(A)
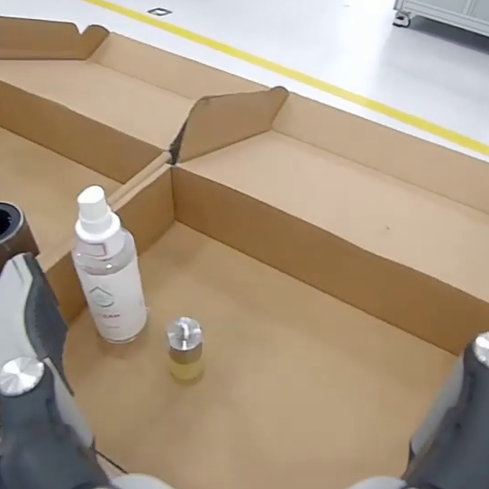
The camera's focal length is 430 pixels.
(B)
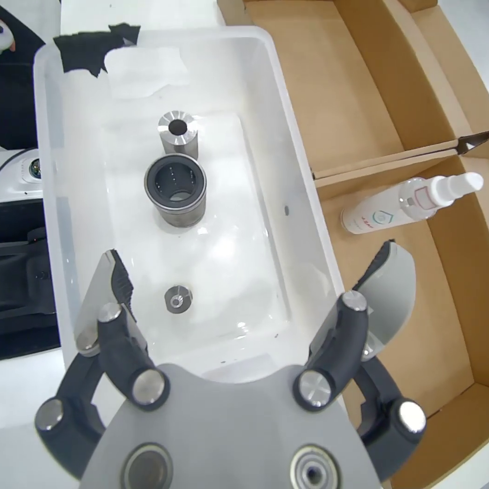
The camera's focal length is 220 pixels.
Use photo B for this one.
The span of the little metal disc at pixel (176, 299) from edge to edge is 0.9 inches.
